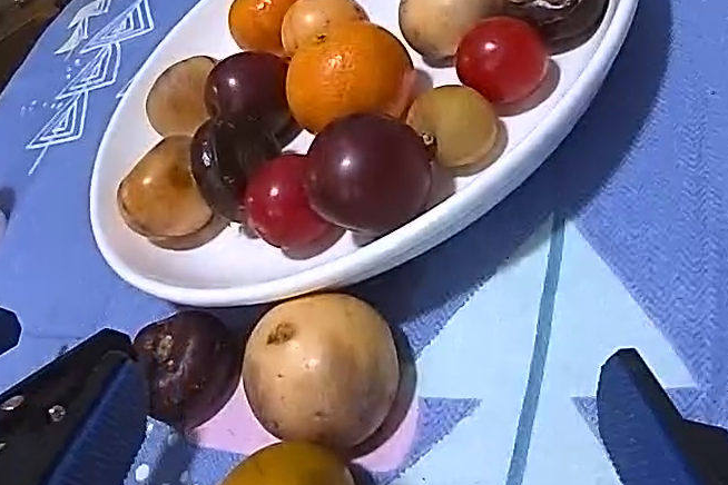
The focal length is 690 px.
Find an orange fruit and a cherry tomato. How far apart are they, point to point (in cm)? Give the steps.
Orange fruit: at (361, 70), depth ≈ 23.7 cm
Cherry tomato: at (503, 60), depth ≈ 21.9 cm
Difference in the image plane ≈ 4.7 cm
Depth difference = 23.7 − 21.9 = 1.8 cm
Total distance = √(difference in the image plane² + depth difference²) = √(4.7² + 1.8²) = 5.0 cm
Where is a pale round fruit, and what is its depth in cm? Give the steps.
Location: (317, 372)
Opposite edges: (245, 350), (397, 387)
Size in pixels = √((397 − 245)² + (387 − 350)²) = 156 px
Physical size ≈ 4.3 cm
Distance = focal length × physical size ÷ size in pixels = 690 × 4.3 ÷ 156 = 19.0 cm
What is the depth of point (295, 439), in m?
0.171
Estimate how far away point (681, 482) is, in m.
0.082
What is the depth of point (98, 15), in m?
0.597
